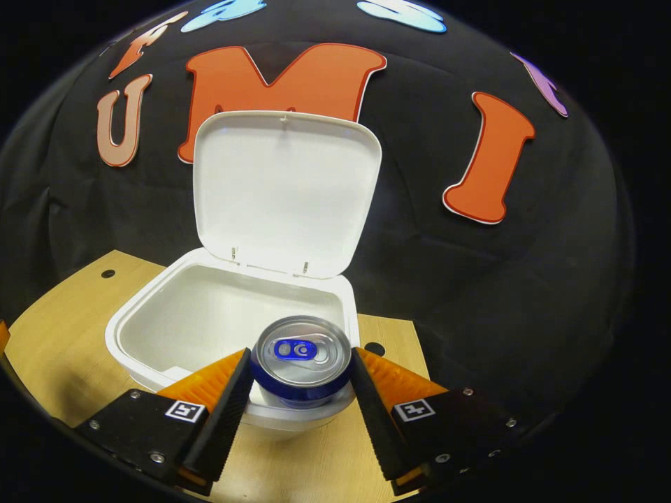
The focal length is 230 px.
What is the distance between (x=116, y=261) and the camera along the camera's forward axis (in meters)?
0.512

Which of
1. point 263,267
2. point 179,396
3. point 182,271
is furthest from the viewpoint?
point 263,267

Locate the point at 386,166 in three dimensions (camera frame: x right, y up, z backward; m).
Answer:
(0.089, 0.157, -0.338)

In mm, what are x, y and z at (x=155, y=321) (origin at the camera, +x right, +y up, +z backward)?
(-179, -82, -162)

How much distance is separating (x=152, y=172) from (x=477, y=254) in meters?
0.755

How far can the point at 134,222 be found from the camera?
0.453m

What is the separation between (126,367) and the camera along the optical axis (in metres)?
0.084

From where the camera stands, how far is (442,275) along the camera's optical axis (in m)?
0.466

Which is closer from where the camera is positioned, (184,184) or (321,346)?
(321,346)

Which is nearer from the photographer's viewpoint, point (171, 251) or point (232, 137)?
point (232, 137)

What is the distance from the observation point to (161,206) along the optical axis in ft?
1.354

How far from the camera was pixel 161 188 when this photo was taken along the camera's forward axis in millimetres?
380

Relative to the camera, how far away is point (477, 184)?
0.329 metres

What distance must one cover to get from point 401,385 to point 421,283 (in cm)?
42.7

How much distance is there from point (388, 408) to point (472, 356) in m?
0.620

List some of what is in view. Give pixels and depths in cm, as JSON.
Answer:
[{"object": "blue pop can", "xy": [303, 358], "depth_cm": 10.3}]

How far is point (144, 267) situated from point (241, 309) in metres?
0.567

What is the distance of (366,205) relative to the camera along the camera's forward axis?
22.3cm
